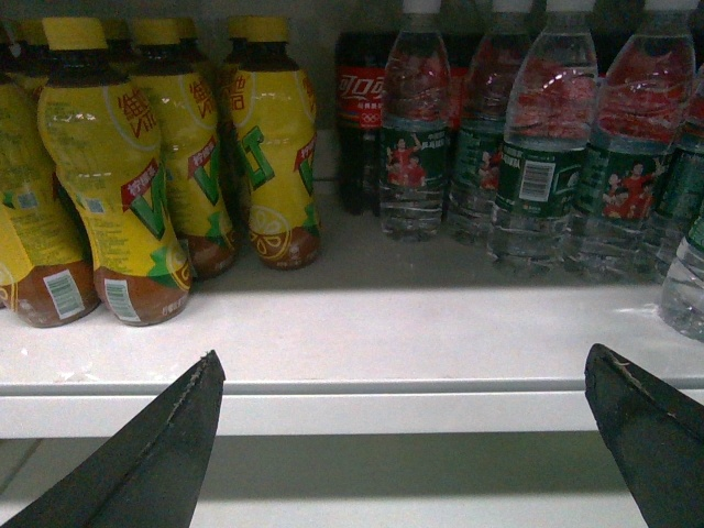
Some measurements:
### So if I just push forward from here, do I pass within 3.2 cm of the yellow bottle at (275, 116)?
no

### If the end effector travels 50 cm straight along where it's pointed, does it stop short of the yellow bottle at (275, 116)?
no

